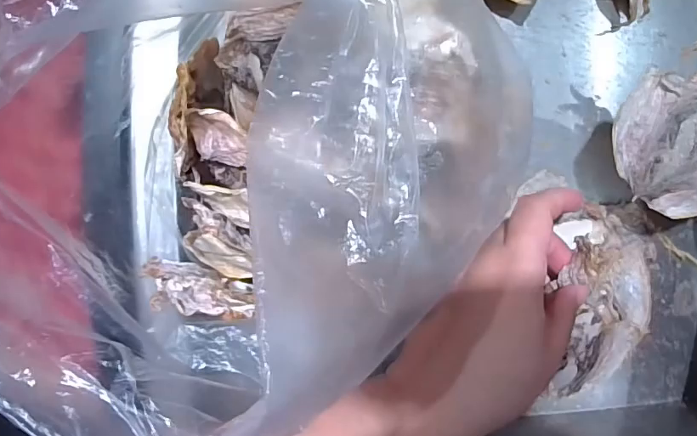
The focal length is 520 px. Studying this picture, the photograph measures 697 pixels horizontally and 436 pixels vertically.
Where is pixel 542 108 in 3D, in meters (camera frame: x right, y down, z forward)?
(0.126, -0.071, 0.318)

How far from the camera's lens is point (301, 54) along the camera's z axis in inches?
5.73

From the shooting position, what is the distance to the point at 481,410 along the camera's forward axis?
20.8cm

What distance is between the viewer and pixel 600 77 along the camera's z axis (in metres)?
0.312

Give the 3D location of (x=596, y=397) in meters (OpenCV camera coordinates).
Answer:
(0.179, 0.131, 0.332)

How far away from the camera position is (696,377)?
1.077ft

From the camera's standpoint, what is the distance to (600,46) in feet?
1.017

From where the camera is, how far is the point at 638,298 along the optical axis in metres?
0.308

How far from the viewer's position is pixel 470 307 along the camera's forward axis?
234mm

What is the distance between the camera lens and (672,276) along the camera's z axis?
324mm

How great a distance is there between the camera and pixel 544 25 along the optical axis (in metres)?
0.313
